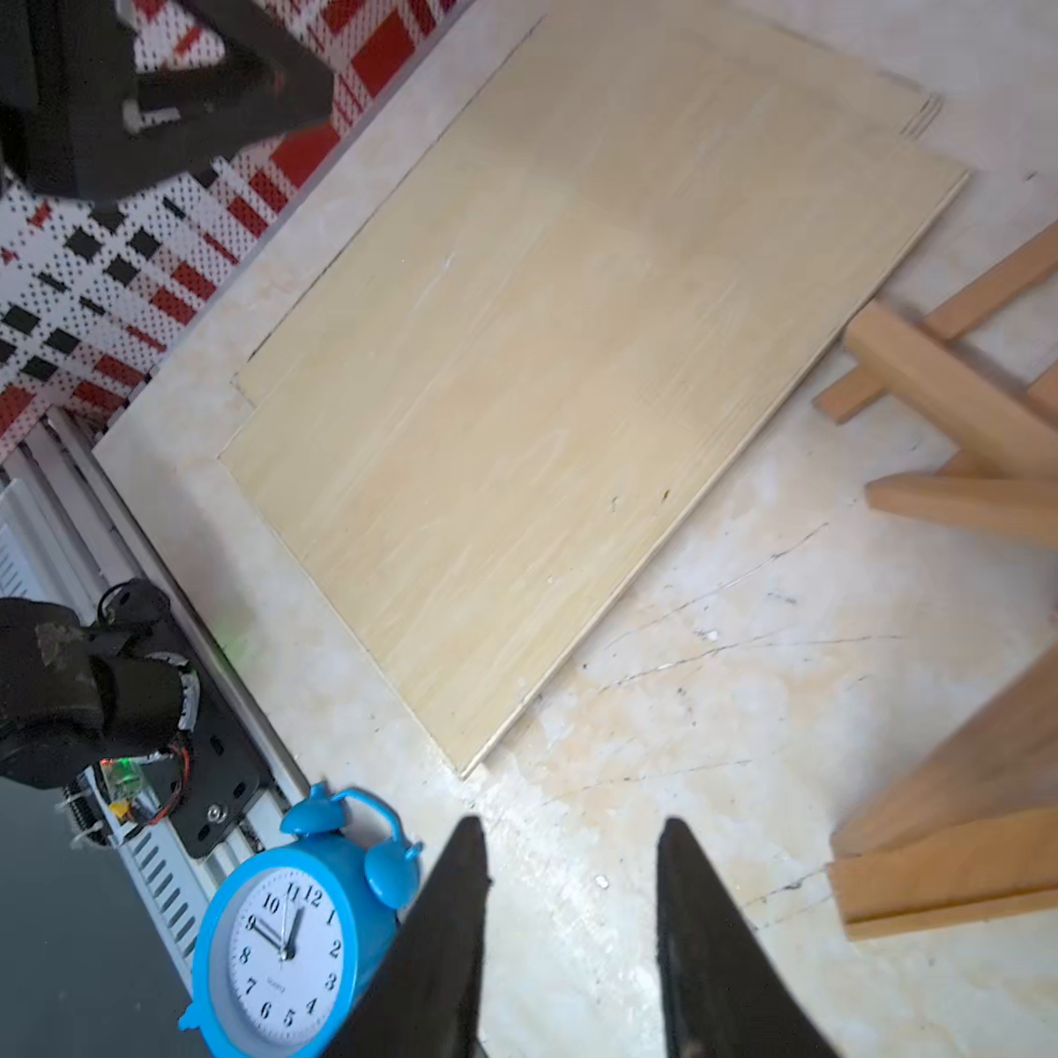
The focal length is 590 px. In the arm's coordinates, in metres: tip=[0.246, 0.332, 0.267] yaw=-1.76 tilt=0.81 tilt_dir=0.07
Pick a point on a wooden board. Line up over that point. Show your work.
Wooden board: at (584, 299)
Going straight down, the gripper lands at: (677, 766)
Error right in the picture ≈ -0.046 m
Error up in the picture ≈ 0.279 m
Picture right, in the arm's axes = (cos(yaw), sin(yaw)) = (cos(-1.76), sin(-1.76)) = (-0.188, -0.982)
Picture up, in the arm's axes = (-sin(yaw), cos(yaw)) = (0.982, -0.188)
Move = error right × picture right + error up × picture up = -0.046 × (-0.188, -0.982) + 0.279 × (0.982, -0.188) = (0.283, -0.007) m
New position = tip + move = (0.246, 0.332) + (0.283, -0.007) = (0.529, 0.325) m
Distance to move = √(0.283² + (-0.007)²) = 0.283 m
Lined up before the move (within 0.02 m)? 0.283 ≥ 0.02, so no
